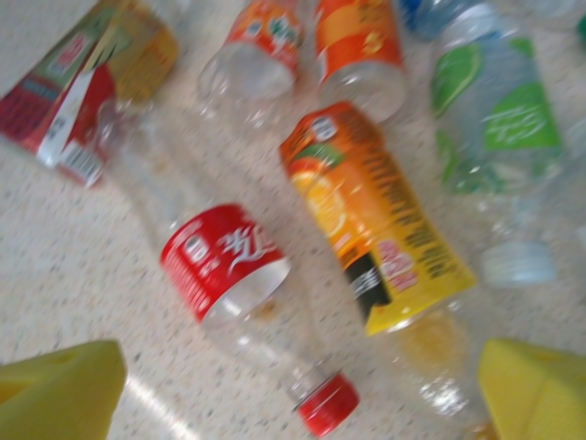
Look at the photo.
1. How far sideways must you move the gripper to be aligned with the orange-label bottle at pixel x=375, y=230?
Right by 0.039 metres
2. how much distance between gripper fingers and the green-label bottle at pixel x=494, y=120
0.170 metres
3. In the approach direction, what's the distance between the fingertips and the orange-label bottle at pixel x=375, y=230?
0.092 metres
